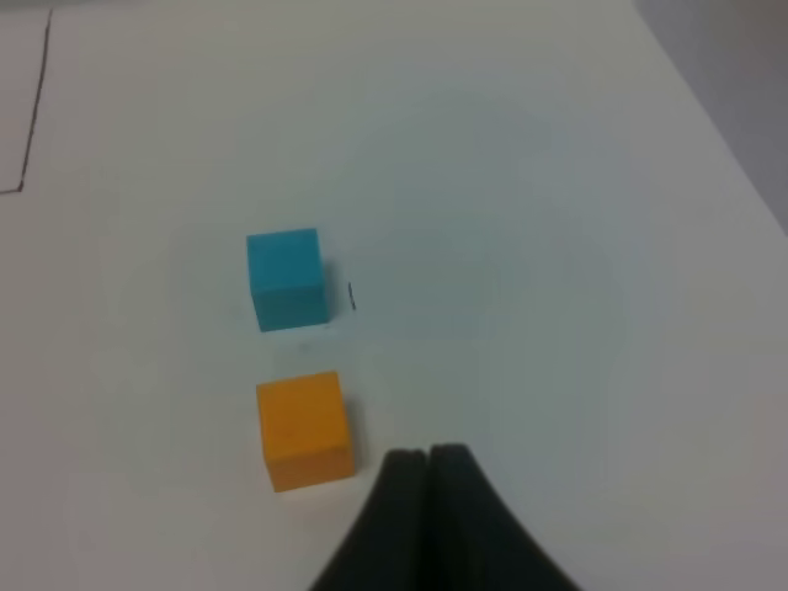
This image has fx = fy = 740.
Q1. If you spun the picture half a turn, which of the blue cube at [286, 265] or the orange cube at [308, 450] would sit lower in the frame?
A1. the blue cube

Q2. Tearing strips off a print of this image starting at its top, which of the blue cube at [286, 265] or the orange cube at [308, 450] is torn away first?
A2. the blue cube

